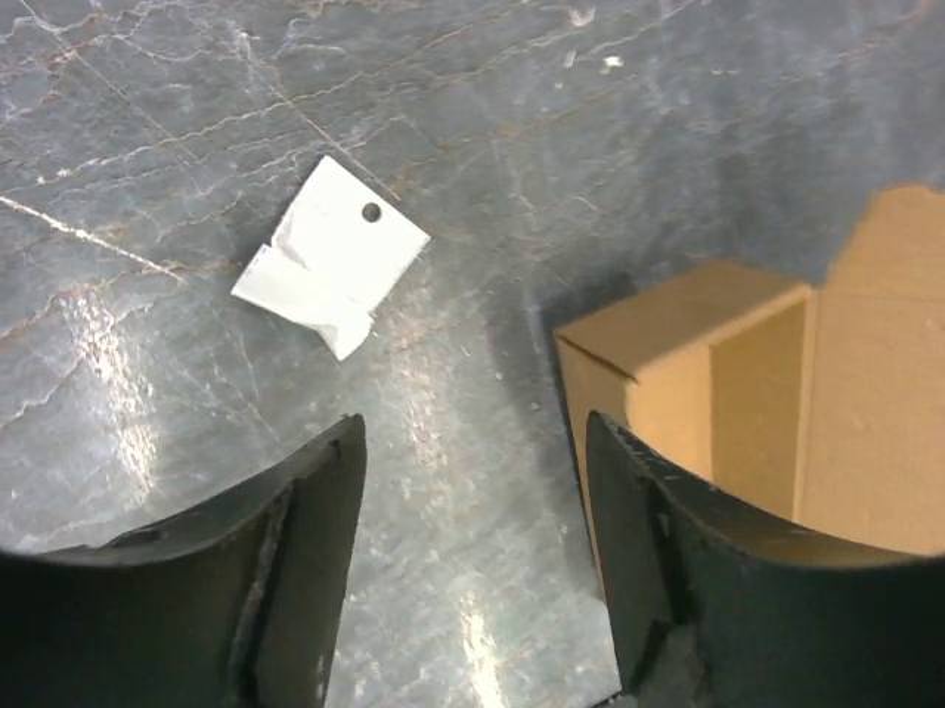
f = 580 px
<question>Estimate the small white paper slip at pixel [343, 250]'s real width, not how big it looks in the image.
(A) 9.8 cm
(B) 5.0 cm
(C) 2.5 cm
(D) 1.3 cm</question>
<answer>B</answer>
<question>Work out how far the plain brown cardboard paper box at pixel [792, 391] is from the small white paper slip at pixel [343, 250].
(A) 4.4 cm
(B) 21.1 cm
(C) 45.9 cm
(D) 9.7 cm</question>
<answer>B</answer>
<question>Need depth of the small white paper slip at pixel [343, 250] from the camera.
(A) 23.5 cm
(B) 12.6 cm
(C) 82.1 cm
(D) 43.9 cm</question>
<answer>A</answer>
